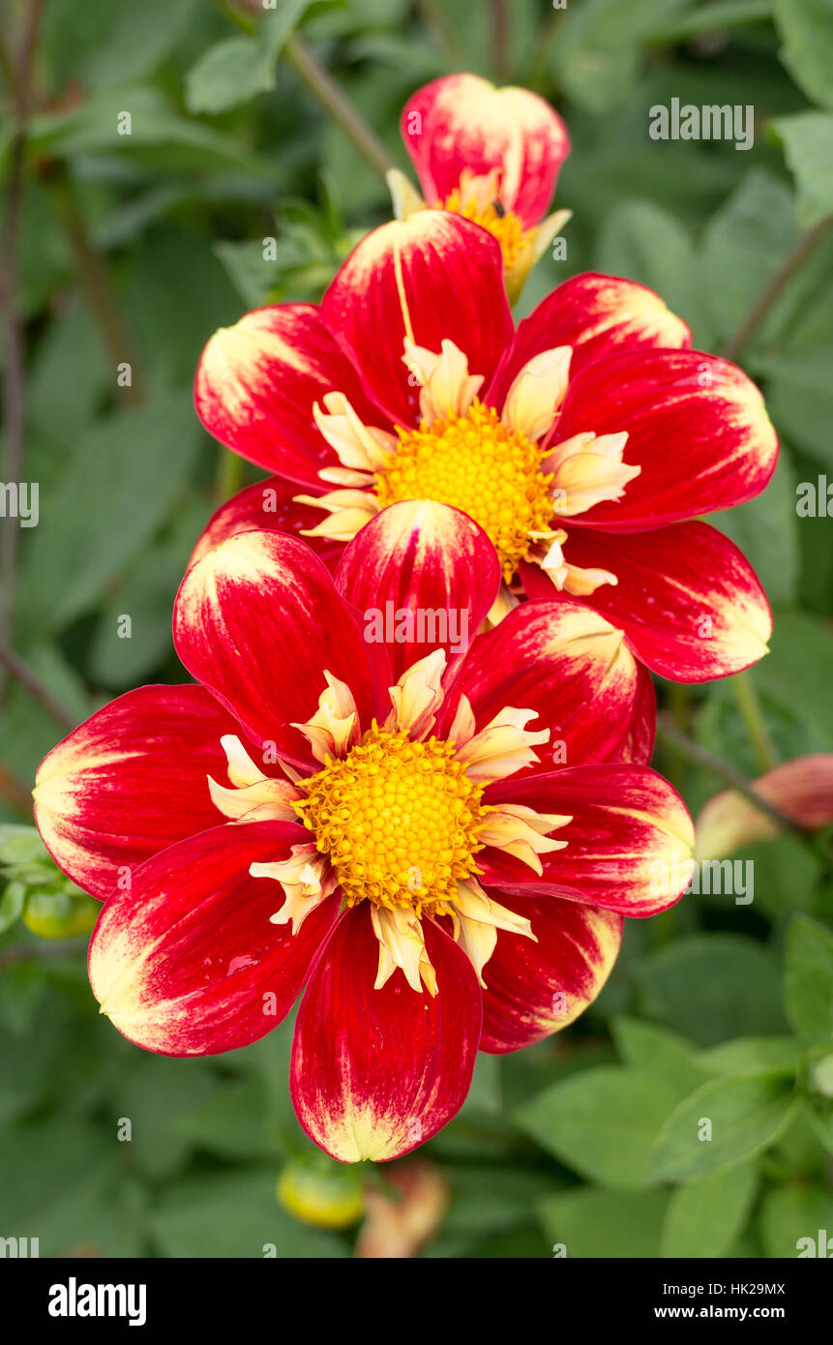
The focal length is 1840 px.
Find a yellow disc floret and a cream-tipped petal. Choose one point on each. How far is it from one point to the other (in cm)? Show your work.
Yellow disc floret: at (396, 821), depth ≈ 27.9 cm
Cream-tipped petal: at (502, 745), depth ≈ 27.9 cm
Gap across the image ≈ 2.0 cm
Depth gap = 27.9 - 27.9 = 0.0 cm
Total distance = √(gap across the image² + depth gap²) = √(2.0² + 0.0²) = 2.0 cm
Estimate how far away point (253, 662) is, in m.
0.279
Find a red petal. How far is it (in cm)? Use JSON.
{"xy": [382, 1045], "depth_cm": 28.2}
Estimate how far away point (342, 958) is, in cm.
28.5
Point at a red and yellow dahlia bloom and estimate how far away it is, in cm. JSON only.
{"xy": [369, 824], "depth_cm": 27.9}
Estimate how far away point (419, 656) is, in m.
0.283
